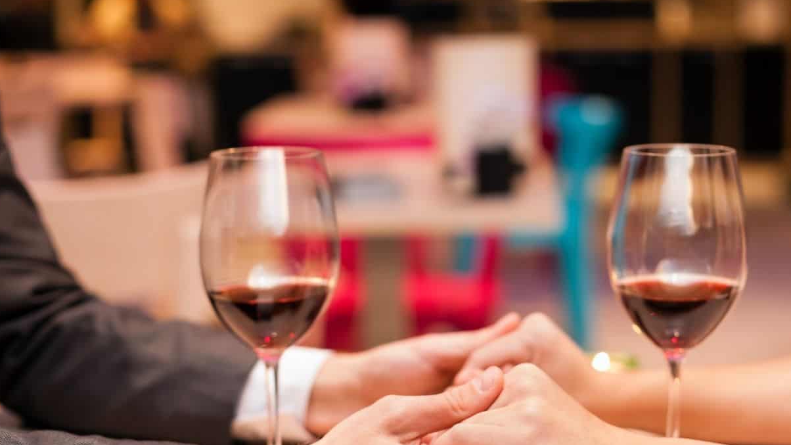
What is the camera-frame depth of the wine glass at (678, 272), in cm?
90.7
